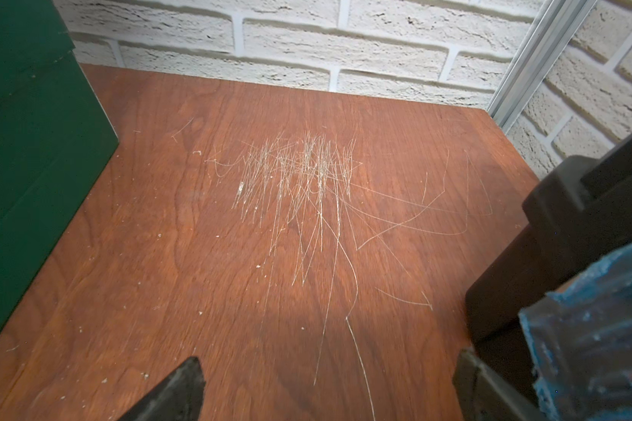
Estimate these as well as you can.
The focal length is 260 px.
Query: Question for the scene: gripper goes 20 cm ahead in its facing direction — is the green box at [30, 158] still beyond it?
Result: No
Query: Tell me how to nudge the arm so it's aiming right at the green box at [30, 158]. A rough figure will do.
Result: Left: 19 cm and up: 5 cm
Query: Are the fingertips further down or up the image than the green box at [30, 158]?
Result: Down
